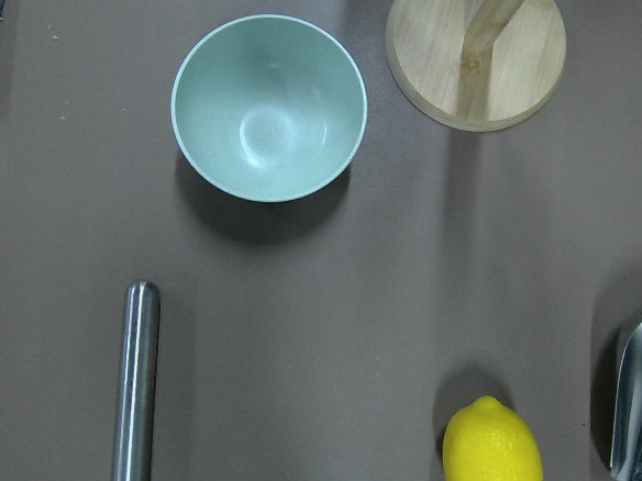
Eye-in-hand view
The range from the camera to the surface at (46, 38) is forty-one centimetres.
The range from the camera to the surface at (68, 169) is forty centimetres.
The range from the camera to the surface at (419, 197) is forty centimetres.
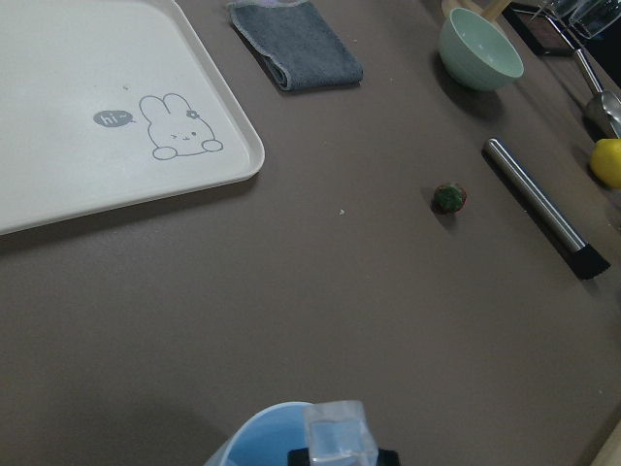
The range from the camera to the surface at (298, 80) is forty-five centimetres.
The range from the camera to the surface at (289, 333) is thirty-two centimetres.
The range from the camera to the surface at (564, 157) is sixty-nine centimetres.
